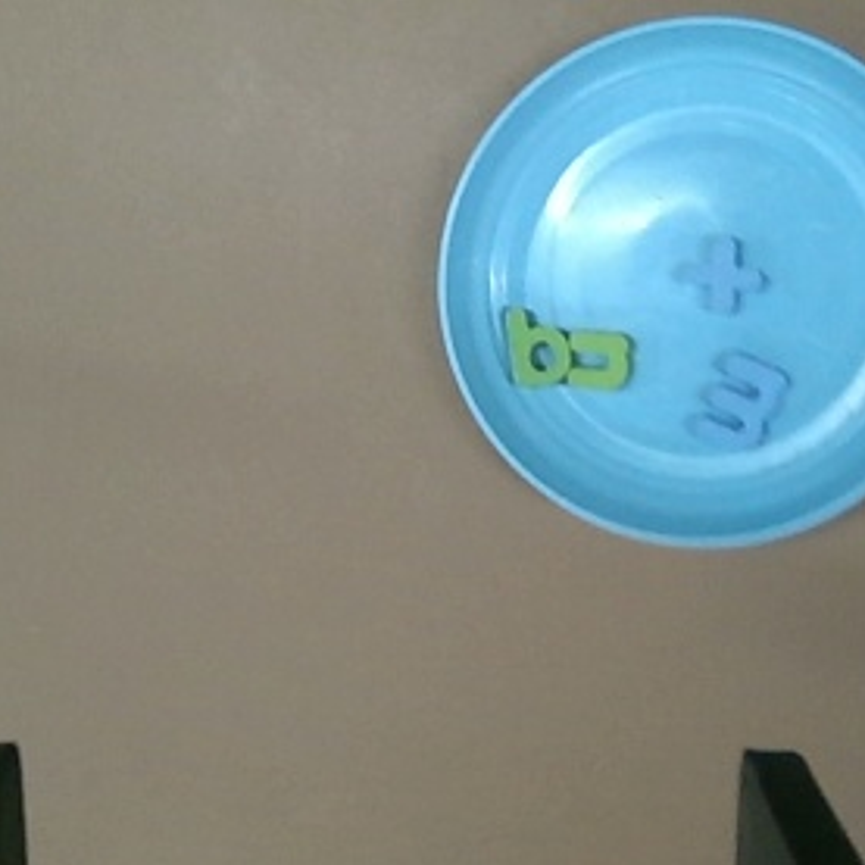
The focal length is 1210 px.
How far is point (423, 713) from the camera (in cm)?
52.2
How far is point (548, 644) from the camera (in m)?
0.506
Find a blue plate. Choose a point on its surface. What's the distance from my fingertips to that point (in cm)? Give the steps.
Where the fingertips would meet: at (380, 817), depth: about 16.4 cm
Blue plate: at (713, 276), depth: about 46.9 cm
Forward = object depth - fingertip depth = 46.9 - 16.4 = 30.5 cm
Right of the fingertips: about 11.0 cm
Down from the fingertips: about -9.5 cm
Straight-line distance = sqrt(forward^2 + right^2 + down^2) = sqrt(30.5^2 + 11.0^2 + (-9.5)^2) = 33.8 cm
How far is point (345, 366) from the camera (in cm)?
51.8
